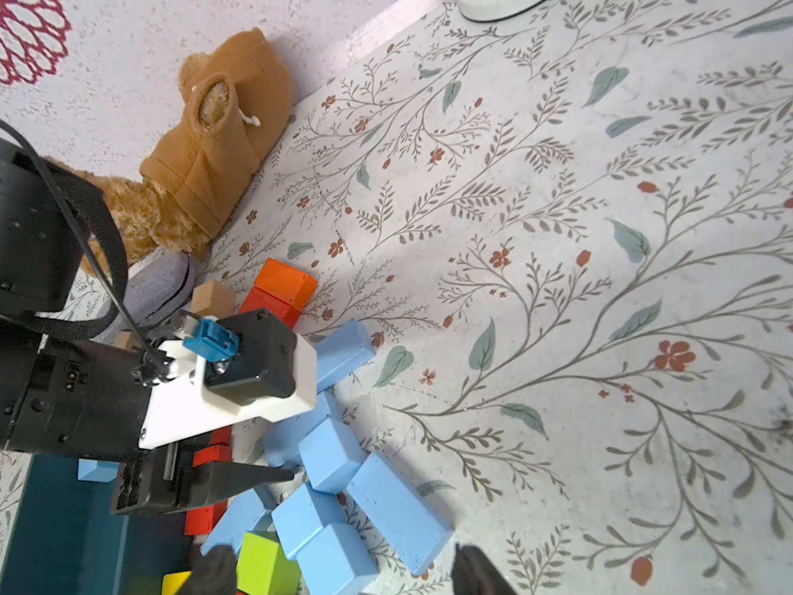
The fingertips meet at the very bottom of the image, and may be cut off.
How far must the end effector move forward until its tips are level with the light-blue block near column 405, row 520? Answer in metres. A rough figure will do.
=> ~0.09 metres
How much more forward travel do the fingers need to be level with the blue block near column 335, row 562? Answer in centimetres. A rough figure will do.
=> ~8 centimetres
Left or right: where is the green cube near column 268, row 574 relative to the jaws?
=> left
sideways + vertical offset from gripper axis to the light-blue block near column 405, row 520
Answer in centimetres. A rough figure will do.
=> 3 centimetres to the right; 9 centimetres down
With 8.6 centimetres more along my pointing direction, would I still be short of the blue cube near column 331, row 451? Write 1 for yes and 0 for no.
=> 1
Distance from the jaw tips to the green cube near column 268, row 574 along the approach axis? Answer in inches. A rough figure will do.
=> ~4 inches
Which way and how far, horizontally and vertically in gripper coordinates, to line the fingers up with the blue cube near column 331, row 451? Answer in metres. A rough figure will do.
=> 0.01 metres to the left; 0.08 metres down
